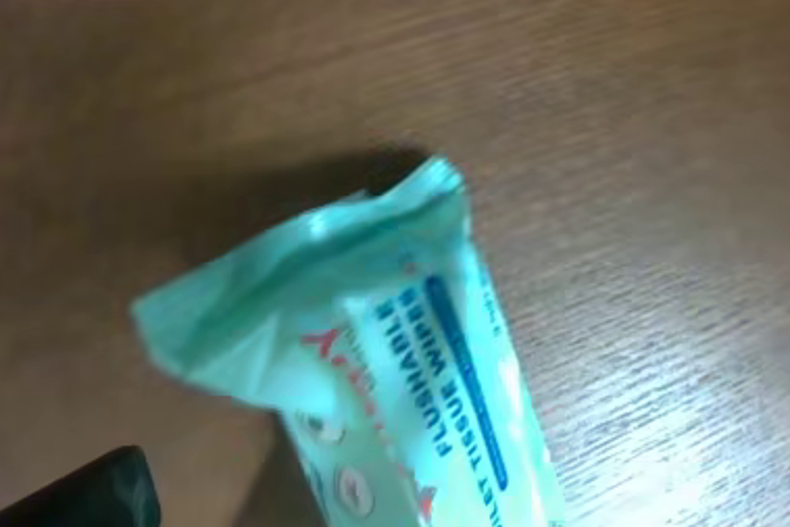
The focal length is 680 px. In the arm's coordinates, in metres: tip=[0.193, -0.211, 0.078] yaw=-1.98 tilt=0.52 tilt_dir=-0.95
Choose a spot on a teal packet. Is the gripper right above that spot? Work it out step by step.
Teal packet: at (338, 323)
Where the gripper would land: (435, 417)
Gap right in the picture ≈ -0.019 m
Gap up in the picture ≈ 0.019 m
Picture right, in the arm's axes = (cos(yaw), sin(yaw)) = (cos(-1.98), sin(-1.98)) = (-0.398, -0.917)
Picture up, in the arm's axes = (-sin(yaw), cos(yaw)) = (0.917, -0.398)
Move = gap right × picture right + gap up × picture up = -0.019 × (-0.398, -0.917) + 0.019 × (0.917, -0.398) = (0.025, 0.010) m
New position = tip + move = (0.193, -0.211) + (0.025, 0.010) = (0.218, -0.201) m
Distance to move = √(0.025² + 0.010²) = 0.027 m
Lined up (within 0.02 m)? 0.027 ≥ 0.02, so no
